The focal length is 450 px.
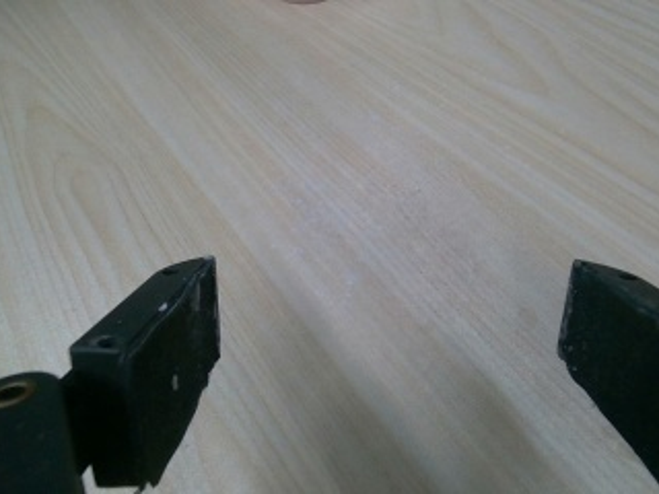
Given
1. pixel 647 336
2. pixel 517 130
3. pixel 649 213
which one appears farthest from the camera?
pixel 517 130

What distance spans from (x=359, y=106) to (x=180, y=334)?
0.439ft

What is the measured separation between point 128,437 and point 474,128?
0.155 meters

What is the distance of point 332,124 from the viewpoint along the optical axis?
181 mm

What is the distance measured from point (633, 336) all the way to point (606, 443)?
0.210ft

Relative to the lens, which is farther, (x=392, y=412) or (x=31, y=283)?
(x=31, y=283)

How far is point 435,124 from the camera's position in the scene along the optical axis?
0.574 ft

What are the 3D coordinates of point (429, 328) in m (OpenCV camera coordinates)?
(0.031, 0.025, 0.137)

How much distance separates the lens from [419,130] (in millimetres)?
174

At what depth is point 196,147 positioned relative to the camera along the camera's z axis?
18.3 cm

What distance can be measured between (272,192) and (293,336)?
0.056m

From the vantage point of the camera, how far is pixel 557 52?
186 millimetres

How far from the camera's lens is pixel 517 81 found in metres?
0.181

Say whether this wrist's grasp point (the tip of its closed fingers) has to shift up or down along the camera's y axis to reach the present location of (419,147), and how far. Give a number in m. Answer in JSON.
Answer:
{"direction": "up", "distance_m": 0.045}

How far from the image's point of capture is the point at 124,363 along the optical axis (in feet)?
0.207

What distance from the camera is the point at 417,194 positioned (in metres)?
0.161

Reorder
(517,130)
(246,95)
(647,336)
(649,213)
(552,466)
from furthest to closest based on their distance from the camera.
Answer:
(246,95), (517,130), (649,213), (552,466), (647,336)

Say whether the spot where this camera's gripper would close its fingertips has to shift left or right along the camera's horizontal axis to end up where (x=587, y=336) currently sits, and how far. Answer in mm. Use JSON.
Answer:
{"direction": "right", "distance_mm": 37}

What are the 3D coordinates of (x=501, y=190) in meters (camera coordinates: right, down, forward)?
(0.061, -0.020, 0.157)

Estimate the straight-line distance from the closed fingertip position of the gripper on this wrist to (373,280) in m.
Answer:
0.035

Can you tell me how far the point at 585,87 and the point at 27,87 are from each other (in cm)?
24.8

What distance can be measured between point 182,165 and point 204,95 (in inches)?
1.51

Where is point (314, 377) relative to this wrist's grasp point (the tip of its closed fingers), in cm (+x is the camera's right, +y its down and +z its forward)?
(-1.7, 3.3, 2.3)

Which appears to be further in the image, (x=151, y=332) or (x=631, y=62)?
(x=631, y=62)

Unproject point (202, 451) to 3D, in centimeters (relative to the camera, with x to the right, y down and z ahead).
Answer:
(-3.6, 5.8, 12.9)

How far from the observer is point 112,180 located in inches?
7.10
